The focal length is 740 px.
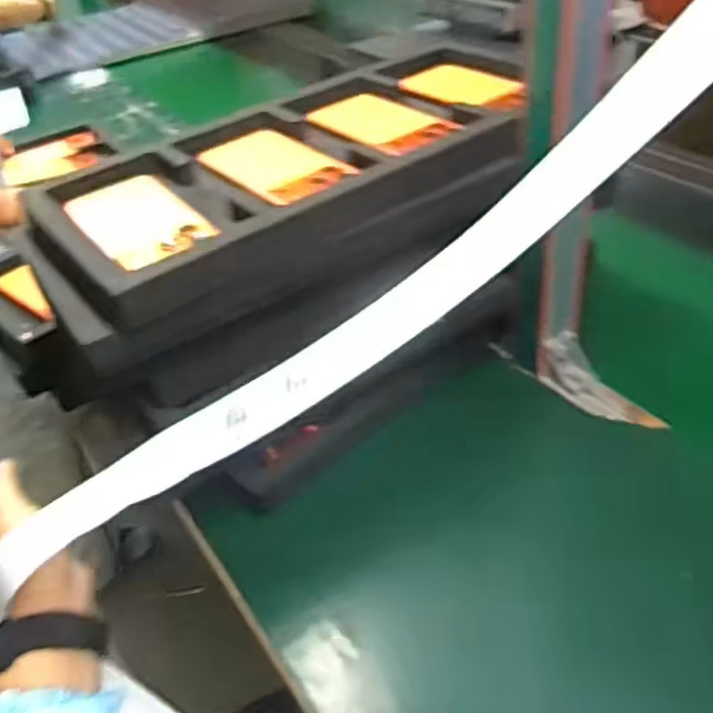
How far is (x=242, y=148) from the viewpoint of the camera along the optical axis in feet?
2.167

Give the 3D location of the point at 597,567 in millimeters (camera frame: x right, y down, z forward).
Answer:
(341, 299, 1044)

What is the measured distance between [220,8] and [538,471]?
1652 millimetres

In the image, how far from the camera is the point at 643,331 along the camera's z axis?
0.973 meters

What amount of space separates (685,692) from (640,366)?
16.87 inches

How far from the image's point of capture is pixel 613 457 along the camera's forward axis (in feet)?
3.356

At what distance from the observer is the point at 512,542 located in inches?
43.40

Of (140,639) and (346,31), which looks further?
(346,31)

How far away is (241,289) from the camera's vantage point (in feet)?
1.776

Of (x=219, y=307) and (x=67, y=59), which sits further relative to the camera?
(x=67, y=59)

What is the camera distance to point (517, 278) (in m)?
0.699

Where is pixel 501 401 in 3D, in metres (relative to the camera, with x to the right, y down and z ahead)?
(0.212, 0.066, 1.077)

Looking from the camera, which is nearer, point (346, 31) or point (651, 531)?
point (651, 531)

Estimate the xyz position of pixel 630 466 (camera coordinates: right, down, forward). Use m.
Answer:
(0.375, 0.150, 1.010)

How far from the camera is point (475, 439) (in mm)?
1102

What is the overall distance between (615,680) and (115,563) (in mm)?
954

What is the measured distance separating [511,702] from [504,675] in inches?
1.51

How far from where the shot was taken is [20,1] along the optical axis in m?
1.722

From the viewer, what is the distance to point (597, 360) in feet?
3.371

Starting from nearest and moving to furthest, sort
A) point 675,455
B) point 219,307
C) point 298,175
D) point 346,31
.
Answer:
point 219,307 < point 298,175 < point 675,455 < point 346,31

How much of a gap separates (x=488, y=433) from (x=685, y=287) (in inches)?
13.38

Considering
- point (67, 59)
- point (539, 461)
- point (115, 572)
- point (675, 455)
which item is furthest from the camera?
point (67, 59)

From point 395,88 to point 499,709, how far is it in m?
0.887
